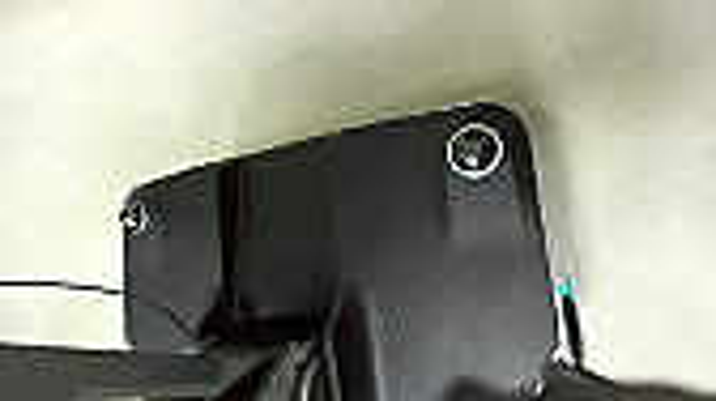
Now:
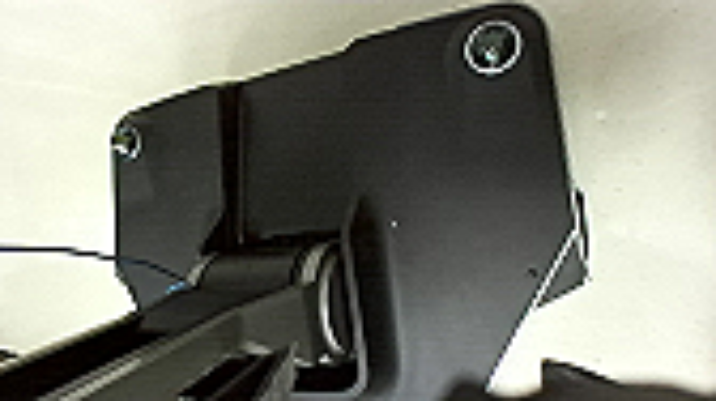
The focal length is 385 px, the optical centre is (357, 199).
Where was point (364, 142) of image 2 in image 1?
[351, 237]
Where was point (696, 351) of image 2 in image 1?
out of view
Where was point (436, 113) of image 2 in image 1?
[420, 212]
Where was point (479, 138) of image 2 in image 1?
[463, 241]
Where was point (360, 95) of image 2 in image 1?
[346, 189]
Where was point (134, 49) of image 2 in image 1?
[153, 104]
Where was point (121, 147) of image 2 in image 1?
[130, 220]
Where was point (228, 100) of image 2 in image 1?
[227, 178]
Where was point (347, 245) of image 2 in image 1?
[330, 345]
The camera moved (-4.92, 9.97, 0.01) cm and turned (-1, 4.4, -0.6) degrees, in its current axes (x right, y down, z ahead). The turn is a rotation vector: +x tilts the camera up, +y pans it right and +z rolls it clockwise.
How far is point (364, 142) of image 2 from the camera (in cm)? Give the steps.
Match in image 1: (351, 237)
Lens distortion: small
With the camera's turn undone = (351, 237) rotated by (1, -4.4, 0.6) degrees = (321, 230)
Disparity in y = 230 - 142 = 88 px
Pixels from centre = 230 - 199 = 31 px
Depth = (focal length * move down - pixels from centre * move ahead) / disparity = (385 * 9.97 - 31 * 0.01) / 88 = (3838.45 - 0.31) / 88 = 3838.14 / 88 = 43.6 cm
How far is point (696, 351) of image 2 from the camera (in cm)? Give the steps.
Match in image 1: out of view, so can't triangulate
Depth by eye ≈ 55.8 cm
